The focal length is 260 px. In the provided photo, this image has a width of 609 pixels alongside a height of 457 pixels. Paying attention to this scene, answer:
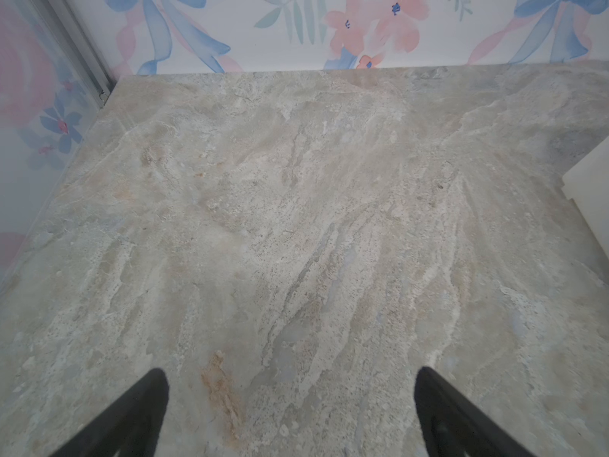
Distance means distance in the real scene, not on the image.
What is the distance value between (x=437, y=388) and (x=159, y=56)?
0.47m

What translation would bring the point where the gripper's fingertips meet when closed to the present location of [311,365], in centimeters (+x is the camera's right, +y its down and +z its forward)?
(0.9, 3.9, 8.3)

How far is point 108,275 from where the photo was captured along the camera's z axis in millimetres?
209

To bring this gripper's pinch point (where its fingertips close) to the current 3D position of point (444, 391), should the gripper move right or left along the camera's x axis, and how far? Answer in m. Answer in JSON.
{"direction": "right", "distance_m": 0.047}

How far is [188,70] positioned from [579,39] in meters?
0.59

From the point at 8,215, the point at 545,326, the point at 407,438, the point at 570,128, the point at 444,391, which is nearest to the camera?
the point at 444,391

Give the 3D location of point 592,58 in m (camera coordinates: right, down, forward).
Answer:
(0.450, -0.250, 0.423)

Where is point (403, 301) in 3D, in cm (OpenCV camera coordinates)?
(7.7, 5.4, 20.6)

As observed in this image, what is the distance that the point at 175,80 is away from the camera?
37.2 cm

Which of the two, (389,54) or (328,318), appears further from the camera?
(389,54)

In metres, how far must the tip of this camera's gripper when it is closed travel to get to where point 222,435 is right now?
0.10

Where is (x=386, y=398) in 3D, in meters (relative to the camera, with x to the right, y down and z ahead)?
(0.054, 0.104, 0.170)

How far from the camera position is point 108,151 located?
292 millimetres

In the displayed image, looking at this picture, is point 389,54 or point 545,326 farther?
point 389,54

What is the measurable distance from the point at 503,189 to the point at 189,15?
42.5 centimetres

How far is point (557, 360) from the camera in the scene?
18.8cm

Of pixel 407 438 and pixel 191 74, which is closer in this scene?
pixel 407 438

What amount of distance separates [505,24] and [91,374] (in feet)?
1.98

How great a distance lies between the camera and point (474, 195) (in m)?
0.27

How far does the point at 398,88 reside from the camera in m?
0.37

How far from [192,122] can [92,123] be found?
15.5 centimetres

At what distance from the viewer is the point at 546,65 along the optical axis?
414mm

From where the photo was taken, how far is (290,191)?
0.862 ft

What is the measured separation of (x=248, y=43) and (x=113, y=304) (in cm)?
34.9

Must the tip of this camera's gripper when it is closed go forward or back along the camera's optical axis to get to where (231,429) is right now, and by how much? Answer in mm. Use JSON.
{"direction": "forward", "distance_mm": 62}

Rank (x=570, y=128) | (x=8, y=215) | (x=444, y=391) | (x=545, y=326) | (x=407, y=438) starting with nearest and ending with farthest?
(x=444, y=391), (x=407, y=438), (x=545, y=326), (x=8, y=215), (x=570, y=128)

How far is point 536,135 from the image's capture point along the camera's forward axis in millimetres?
322
